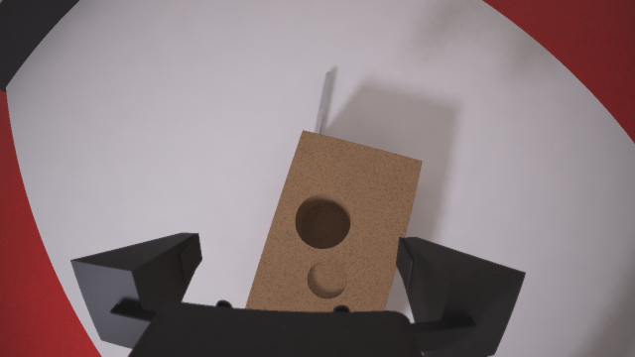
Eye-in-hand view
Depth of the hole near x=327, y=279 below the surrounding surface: 0.004 meters
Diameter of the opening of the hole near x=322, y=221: 0.043 meters
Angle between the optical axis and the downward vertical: 16°
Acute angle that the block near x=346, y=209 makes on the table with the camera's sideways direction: 73°
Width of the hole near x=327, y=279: 0.030 meters
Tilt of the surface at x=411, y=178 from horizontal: 0°
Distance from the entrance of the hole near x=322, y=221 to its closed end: 0.037 meters
